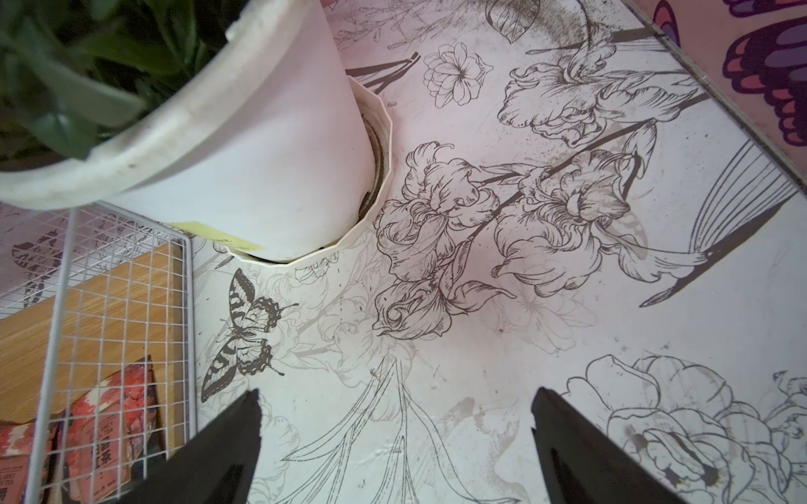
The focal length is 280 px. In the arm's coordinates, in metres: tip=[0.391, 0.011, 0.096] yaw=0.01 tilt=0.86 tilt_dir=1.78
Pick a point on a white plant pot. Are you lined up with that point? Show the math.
White plant pot: at (262, 153)
Spot straight below the gripper: (429, 389)
Error right in the image: about -0.053 m
Error up in the image: about 0.089 m
Image right, in the arm's axes = (cos(yaw), sin(yaw)) = (cos(0.01), sin(0.01)) = (1.000, 0.010)
Image up, in the arm's axes = (-sin(yaw), cos(yaw)) = (-0.010, 1.000)
Move = error right * image right + error up * image up = -0.053 * (1.000, 0.010) + 0.089 * (-0.010, 1.000) = (-0.054, 0.088) m
Target = tip + move = (0.391, 0.011) + (-0.054, 0.088) = (0.337, 0.099) m
Length of the move = sqrt((-0.054)^2 + 0.088^2) = 0.103 m
Lined up (within 0.02 m)? 0.103 >= 0.02, so no
